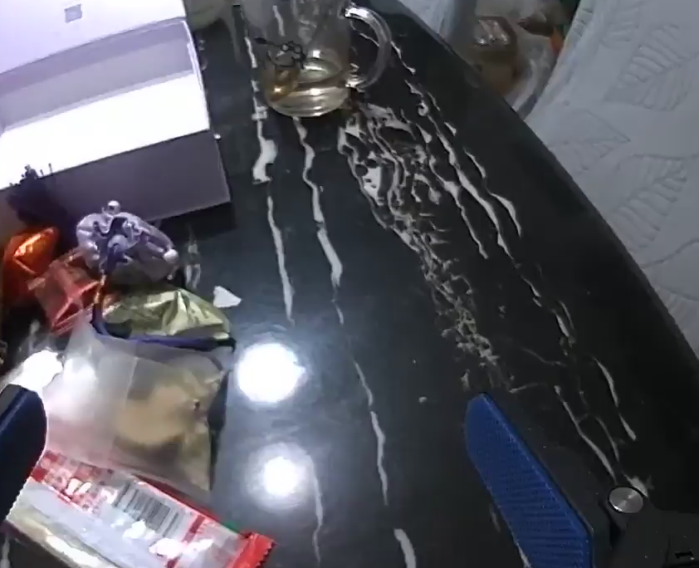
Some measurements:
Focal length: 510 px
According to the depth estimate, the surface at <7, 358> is 25 cm from the camera.
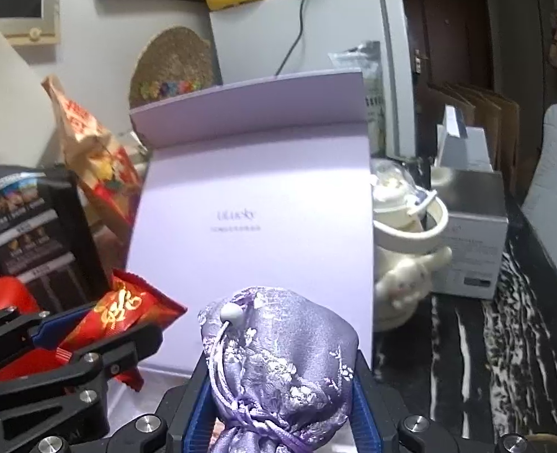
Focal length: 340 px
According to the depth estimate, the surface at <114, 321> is 16 cm from the camera.
